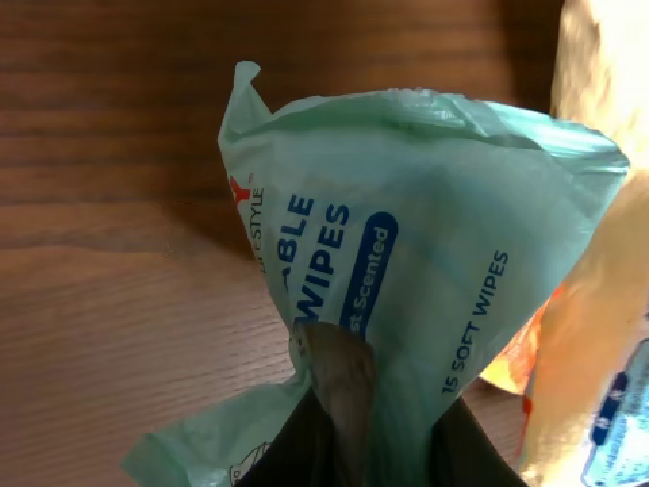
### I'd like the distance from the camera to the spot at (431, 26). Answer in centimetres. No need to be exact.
Its depth is about 18 cm.

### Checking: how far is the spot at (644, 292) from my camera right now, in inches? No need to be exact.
Maybe 6 in.

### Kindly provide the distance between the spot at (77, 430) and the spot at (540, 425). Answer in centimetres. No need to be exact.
Best guess: 17 cm.

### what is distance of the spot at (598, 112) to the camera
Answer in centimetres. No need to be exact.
15 cm or so.

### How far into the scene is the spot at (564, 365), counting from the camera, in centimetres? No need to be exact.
Depth: 16 cm.

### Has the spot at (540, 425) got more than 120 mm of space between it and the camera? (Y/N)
Y

